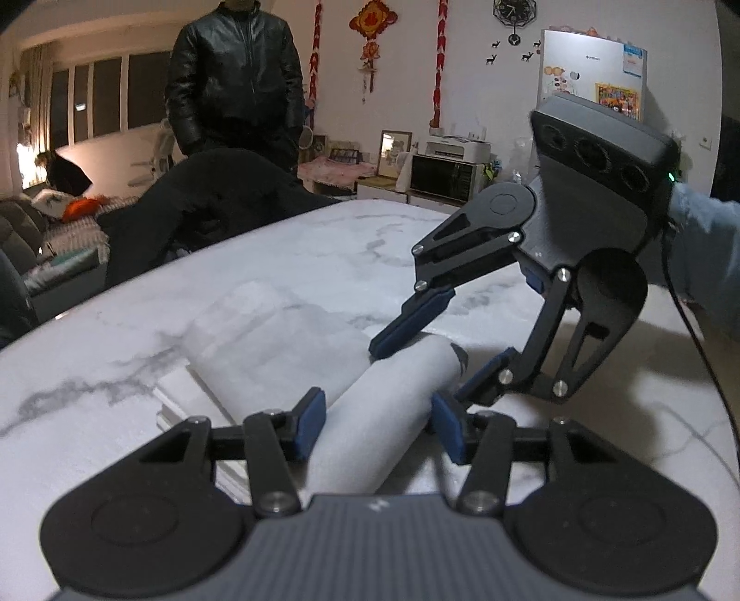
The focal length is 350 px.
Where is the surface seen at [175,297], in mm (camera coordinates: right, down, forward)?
(-202, -21, 300)

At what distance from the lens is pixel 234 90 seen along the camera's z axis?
920mm

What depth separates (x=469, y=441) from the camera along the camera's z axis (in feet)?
0.348

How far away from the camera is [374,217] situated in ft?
1.755

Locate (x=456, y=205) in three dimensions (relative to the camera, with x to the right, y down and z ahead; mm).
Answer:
(507, -731, 2124)

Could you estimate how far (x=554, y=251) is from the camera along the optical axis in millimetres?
171

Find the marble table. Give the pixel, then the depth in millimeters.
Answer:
(323, 244), 426 millimeters

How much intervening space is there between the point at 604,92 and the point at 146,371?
185.9 centimetres

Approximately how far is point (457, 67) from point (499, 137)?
618mm

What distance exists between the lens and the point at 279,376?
0.181 meters

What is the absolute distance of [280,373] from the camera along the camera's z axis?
182mm

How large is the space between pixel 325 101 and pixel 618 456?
343.4 centimetres

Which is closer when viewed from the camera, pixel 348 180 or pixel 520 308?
pixel 520 308

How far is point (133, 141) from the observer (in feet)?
9.515

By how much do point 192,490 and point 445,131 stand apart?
2630mm

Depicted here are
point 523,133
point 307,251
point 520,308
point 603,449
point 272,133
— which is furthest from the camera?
point 523,133

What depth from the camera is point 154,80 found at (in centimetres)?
287.7

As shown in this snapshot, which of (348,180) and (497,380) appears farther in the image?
(348,180)

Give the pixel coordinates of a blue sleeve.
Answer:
(707, 258)

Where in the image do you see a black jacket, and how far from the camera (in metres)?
(236, 74), 0.887 metres
